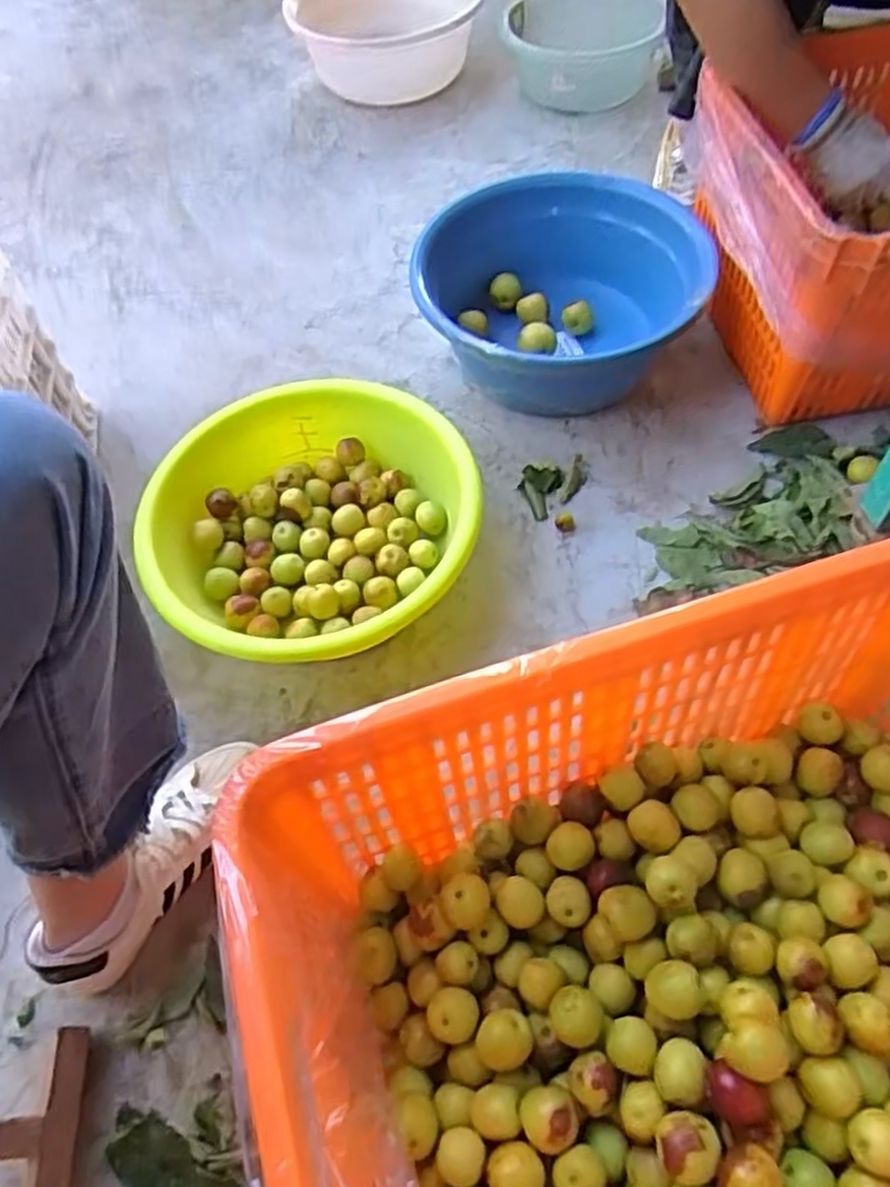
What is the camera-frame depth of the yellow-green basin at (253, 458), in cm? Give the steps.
Opposite edges: (134, 521), (482, 521)
Real size across the line of sight ≈ 36.7 cm
Apparent size = 482 - 134 = 348 px
Focal length ≈ 780 px
Distance = focal length · real size / apparent size = 780 · 36.7 / 348 = 82.3 cm
